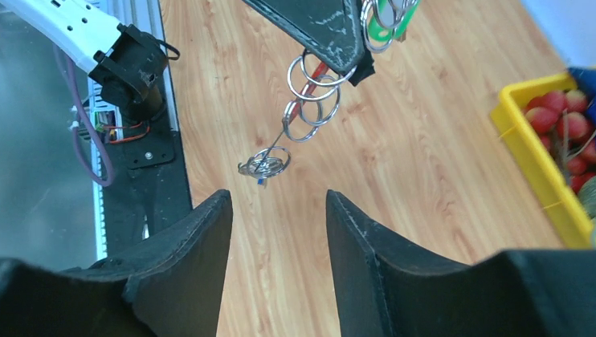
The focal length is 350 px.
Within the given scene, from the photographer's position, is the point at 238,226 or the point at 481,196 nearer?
the point at 238,226

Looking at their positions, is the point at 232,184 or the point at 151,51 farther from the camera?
the point at 232,184

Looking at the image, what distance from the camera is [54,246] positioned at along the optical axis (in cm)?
43.8

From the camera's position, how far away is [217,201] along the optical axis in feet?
0.426

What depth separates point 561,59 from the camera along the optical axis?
660 millimetres

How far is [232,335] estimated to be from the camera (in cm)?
42.9

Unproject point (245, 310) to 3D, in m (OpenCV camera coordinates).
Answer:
(-0.068, 0.182, 0.441)

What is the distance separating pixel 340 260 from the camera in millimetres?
113

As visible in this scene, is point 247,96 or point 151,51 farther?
point 247,96

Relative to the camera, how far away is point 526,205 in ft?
1.770

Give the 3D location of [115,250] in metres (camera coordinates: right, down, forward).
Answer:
(-0.241, 0.108, 0.442)

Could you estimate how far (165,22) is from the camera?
599 mm

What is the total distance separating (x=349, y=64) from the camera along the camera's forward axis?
0.446 ft

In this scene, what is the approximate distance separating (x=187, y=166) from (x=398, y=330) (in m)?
0.478

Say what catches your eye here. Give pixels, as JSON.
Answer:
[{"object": "lowest ring", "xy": [264, 164]}]

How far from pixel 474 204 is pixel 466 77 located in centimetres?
23.6

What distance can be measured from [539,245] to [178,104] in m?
0.582

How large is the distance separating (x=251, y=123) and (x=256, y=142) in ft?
0.110
